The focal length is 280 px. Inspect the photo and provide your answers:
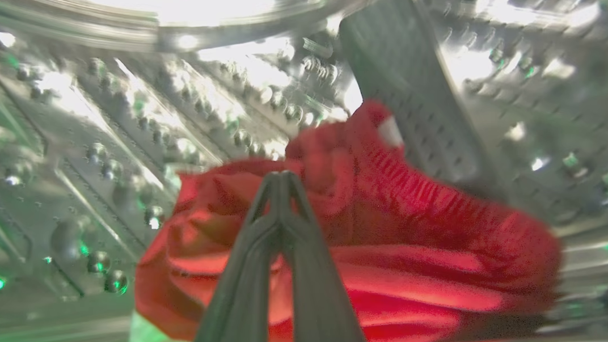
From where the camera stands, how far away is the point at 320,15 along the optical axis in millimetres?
269

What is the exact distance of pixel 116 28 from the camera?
0.241 meters

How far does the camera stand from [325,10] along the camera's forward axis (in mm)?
269

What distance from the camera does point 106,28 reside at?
237mm

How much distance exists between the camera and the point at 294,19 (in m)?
0.272

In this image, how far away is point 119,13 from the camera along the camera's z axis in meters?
0.240

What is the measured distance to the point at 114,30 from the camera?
240mm
